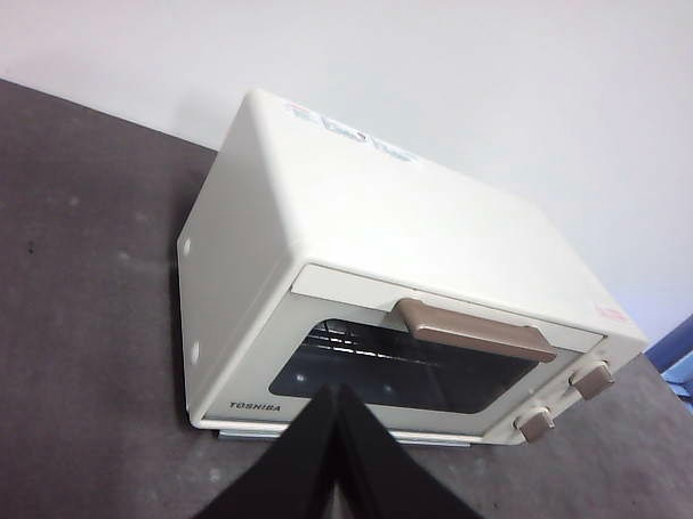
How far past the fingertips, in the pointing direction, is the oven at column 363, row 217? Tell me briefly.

Something like 23.5cm.

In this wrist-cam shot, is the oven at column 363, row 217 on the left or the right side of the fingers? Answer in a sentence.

The answer is right.

